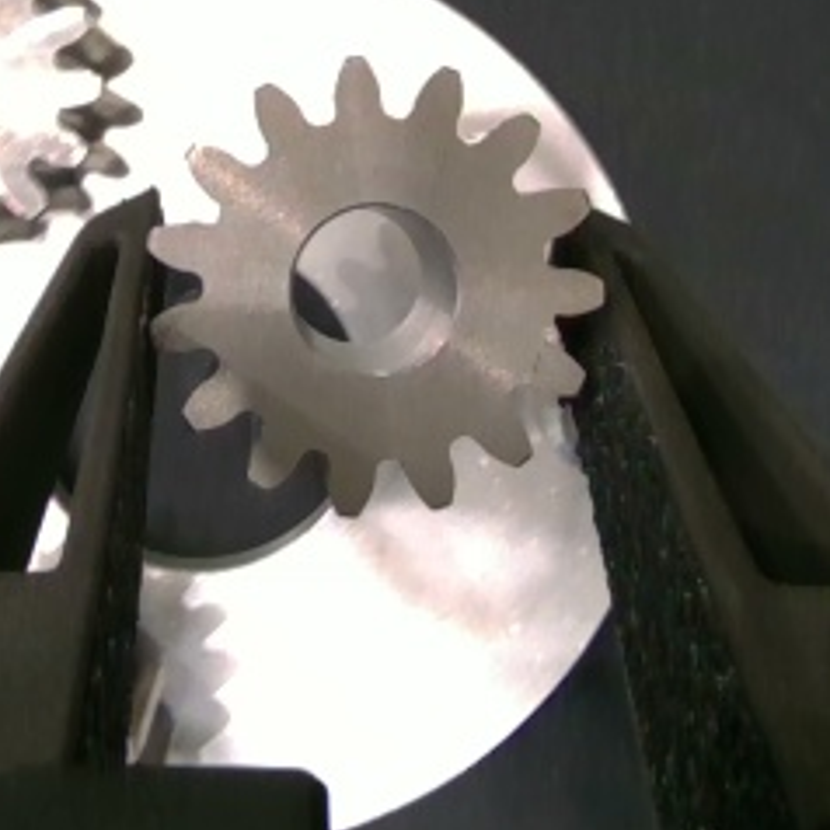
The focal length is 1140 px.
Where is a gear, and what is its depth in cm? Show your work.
Position in the image: (374, 399)
Endpoints: (359, 60), (392, 463)
Apparent size = √((392 - 359)² + (463 - 60)²) = 404 px
True size ≈ 3.7 cm
Depth = focal length × true size / apparent size = 1140 × 3.7 / 404 = 10.4 cm
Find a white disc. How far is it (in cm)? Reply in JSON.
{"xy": [367, 650], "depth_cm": 16.6}
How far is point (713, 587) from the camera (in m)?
0.08
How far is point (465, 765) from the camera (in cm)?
16.5
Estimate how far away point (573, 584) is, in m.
0.17
